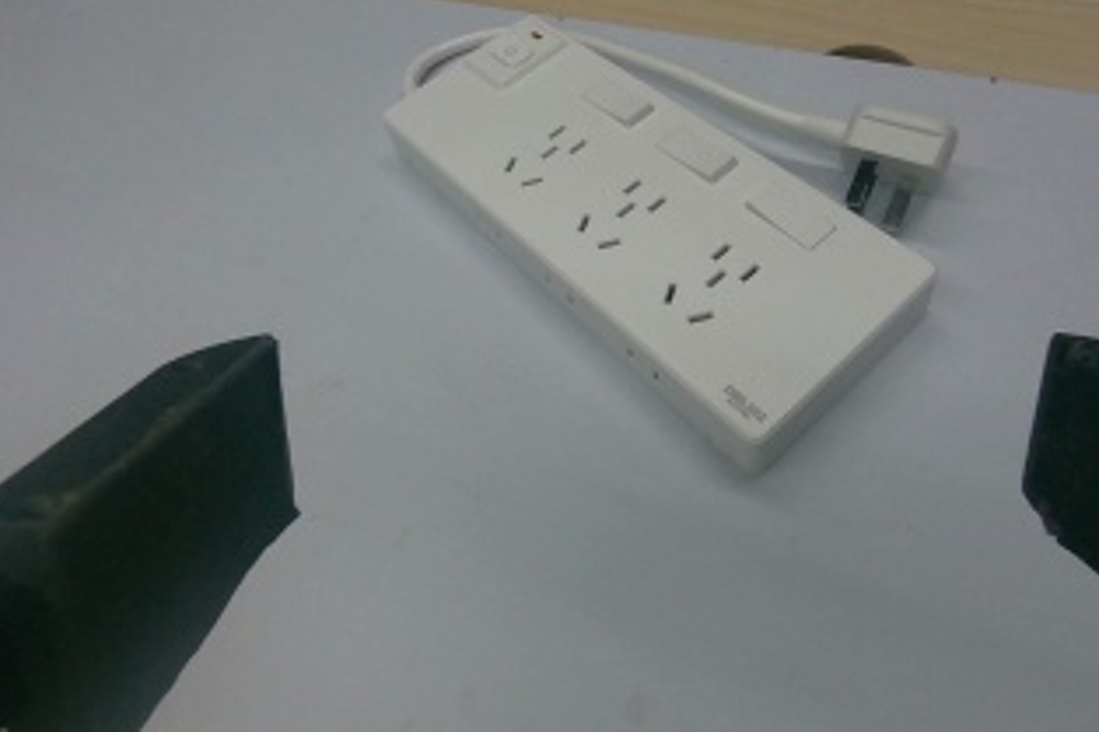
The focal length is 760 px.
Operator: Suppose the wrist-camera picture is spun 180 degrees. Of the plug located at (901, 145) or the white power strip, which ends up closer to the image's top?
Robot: The white power strip.
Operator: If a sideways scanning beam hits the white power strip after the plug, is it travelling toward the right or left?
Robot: Left.
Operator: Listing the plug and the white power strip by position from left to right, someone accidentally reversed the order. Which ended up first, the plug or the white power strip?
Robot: The plug.
